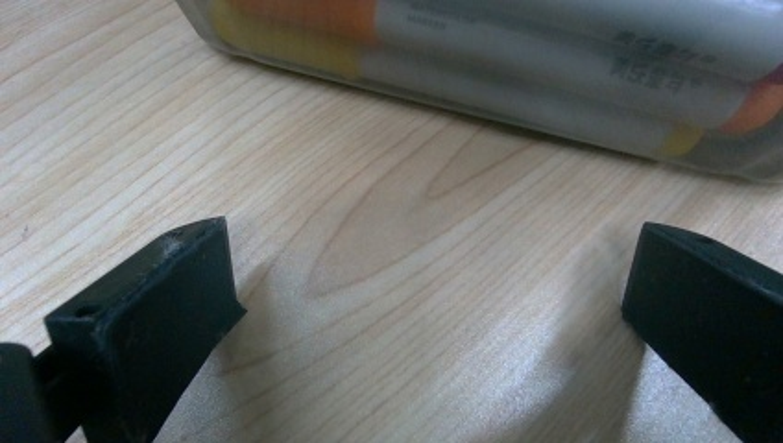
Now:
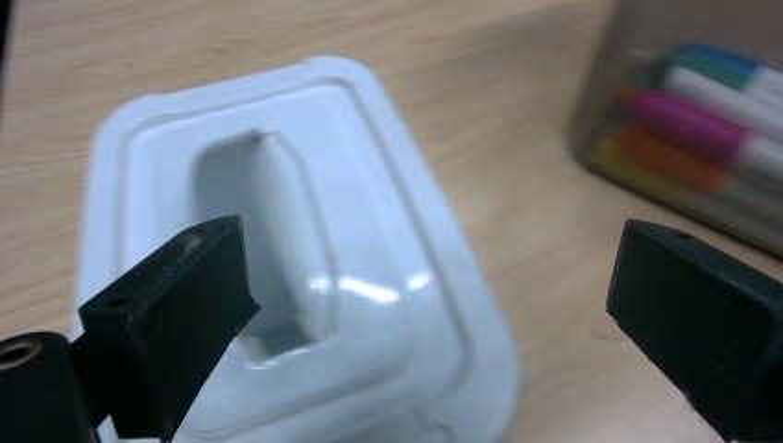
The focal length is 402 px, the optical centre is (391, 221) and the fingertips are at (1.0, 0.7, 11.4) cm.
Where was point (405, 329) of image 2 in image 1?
out of view
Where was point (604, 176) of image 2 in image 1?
[256, 62]
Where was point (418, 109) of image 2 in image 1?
out of view
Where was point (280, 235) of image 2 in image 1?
out of view
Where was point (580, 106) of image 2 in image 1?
out of view
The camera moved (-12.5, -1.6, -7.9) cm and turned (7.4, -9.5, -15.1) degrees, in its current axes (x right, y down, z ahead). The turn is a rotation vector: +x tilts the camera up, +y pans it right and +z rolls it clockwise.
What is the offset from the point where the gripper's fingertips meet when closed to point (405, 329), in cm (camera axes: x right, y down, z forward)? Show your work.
Same point in image 1: out of view, so can't triangulate
Depth ≈ 17.3 cm
Right of the camera = (x - centre x) · depth / focal length = (405 - 391) · 17.3 / 402 = 0.6 cm
Down from the camera = (y - centre y) · depth / focal length = (329 - 221) · 17.3 / 402 = 4.6 cm
From the fingertips = (right, down, depth) - fingertips = (0.6, 4.6, 17.3) - (1.0, 0.7, 11.4) = (-0.4, 3.9, 5.9) cm
Would closing now pinch that exact spot? no
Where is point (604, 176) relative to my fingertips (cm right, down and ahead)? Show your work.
Same point in image 1: (256, 62)
Lens distortion: small
Without the rotation = (256, 62) rotated by (-7.4, 9.5, 15.1) degrees = (366, 104)
Parallax in x = 366 - 604 = -238 px
Pixels from centre = 366 - 391 = -25 px
Depth = (focal length · move right - pixels from centre · move ahead) / parallax = (402 · (-12.5) - (-25) · (-7.9)) / (-238) = (-5025 - 197.5) / (-238) = -5222.5 / (-238) = 21.9 cm
Right of the camera = (x - centre x) · depth / focal length = (604 - 391) · 21.9 / 402 = 11.6 cm
Down from the camera = (y - centre y) · depth / focal length = (176 - 221) · 21.9 / 402 = -2.5 cm
From the fingertips = (right, down, depth) - fingertips = (11.6, -2.5, 21.9) - (1.0, 0.7, 11.4) = (10.6, -3.2, 10.5) cm
Would closing now pinch that exact spot? no
